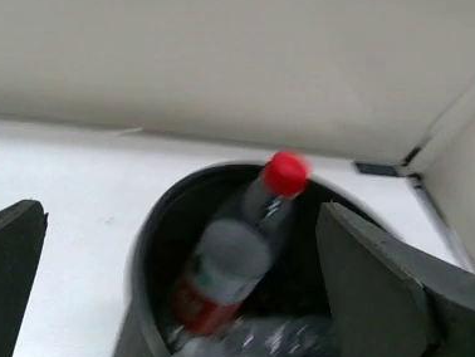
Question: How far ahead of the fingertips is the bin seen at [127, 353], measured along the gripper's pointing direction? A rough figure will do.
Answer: 0.03 m

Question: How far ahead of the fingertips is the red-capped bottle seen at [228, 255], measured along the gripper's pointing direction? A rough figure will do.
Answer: 0.11 m

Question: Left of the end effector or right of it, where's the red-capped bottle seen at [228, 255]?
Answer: Right

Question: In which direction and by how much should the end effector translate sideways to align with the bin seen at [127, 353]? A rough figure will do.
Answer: 0.04 m to the left

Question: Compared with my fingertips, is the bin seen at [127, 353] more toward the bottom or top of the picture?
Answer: Bottom

